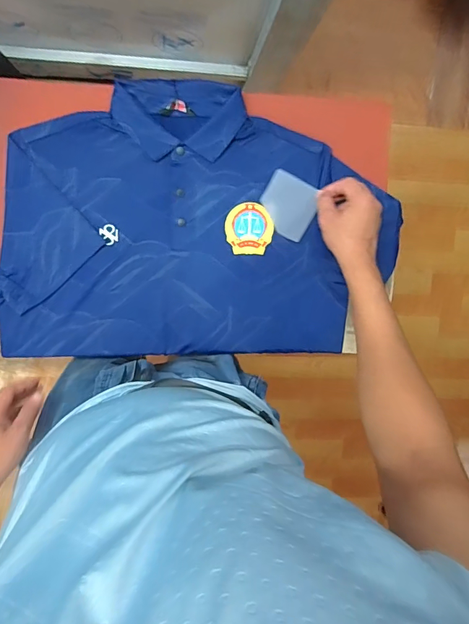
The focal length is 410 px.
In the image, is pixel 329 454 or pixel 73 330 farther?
pixel 329 454

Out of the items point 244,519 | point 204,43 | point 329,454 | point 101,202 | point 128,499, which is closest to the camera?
point 244,519

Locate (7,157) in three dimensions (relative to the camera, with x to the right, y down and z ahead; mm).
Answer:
(-326, -222, 585)

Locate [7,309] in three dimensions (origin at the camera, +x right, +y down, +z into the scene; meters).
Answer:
(-0.339, -0.003, 0.608)

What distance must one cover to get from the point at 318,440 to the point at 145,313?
1.082m

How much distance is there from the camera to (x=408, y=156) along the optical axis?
1.457m

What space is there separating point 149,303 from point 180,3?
731mm

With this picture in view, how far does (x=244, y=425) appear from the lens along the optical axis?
41.7 centimetres

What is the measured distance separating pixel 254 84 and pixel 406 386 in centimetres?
96.6

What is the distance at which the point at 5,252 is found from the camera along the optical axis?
0.599 m

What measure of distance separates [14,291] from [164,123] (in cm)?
33.5

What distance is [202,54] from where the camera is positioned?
1.097 m

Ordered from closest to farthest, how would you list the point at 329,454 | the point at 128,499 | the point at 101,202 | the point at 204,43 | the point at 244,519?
the point at 244,519
the point at 128,499
the point at 101,202
the point at 204,43
the point at 329,454

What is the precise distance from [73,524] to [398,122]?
1564mm

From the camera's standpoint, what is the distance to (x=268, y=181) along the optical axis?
628 mm

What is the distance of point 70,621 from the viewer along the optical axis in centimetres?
22.2

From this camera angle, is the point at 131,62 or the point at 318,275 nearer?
the point at 318,275

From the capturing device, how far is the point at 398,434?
43.6 centimetres

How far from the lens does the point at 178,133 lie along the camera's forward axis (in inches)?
23.82

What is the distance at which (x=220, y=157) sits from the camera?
614mm

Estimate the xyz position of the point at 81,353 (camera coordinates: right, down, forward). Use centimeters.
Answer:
(-23.7, 6.4, 63.4)

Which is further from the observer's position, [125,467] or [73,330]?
[73,330]

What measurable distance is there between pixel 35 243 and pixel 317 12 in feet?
2.372
